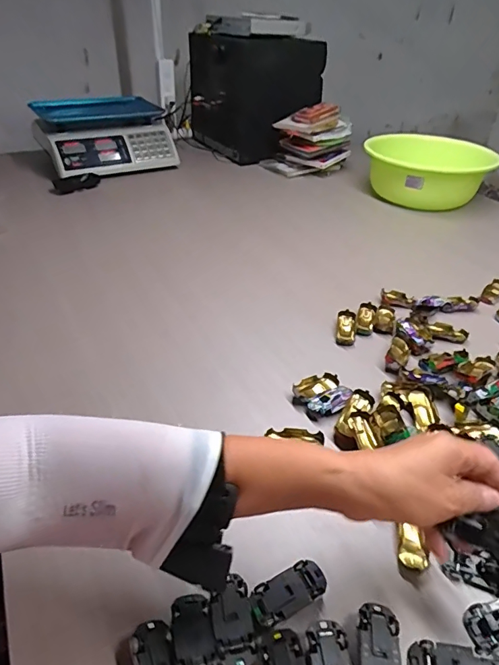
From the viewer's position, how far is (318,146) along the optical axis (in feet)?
3.952

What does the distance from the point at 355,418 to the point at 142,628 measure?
0.286m

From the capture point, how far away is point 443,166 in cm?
103.3

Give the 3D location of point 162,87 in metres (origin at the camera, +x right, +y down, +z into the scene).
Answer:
(-0.269, -0.755, 1.348)

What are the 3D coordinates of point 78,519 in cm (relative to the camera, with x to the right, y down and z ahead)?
(-11.4, 12.4, 29.1)

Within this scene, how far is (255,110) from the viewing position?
1.223m

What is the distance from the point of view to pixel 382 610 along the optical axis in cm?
34.3

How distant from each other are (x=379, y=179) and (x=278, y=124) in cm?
32.9

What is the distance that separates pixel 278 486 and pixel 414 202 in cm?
95.5

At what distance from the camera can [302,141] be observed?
118.8cm

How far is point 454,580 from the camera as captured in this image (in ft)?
1.245

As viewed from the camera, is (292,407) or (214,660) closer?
(214,660)

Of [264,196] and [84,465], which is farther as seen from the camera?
[264,196]

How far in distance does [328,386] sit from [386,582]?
24.0 cm

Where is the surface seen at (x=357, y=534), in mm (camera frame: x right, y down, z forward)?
(101, 188, 408)

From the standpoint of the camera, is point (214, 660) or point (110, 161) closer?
point (214, 660)

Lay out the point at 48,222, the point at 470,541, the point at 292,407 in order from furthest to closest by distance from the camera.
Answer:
the point at 48,222, the point at 292,407, the point at 470,541

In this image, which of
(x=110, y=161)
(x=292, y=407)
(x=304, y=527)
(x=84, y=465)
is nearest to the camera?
(x=84, y=465)

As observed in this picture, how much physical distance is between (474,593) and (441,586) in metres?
0.027

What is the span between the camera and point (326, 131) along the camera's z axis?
1.189 metres

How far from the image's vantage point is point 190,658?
1.023 ft

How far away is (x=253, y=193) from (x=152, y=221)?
0.341m

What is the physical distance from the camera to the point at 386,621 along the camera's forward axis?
33.8cm
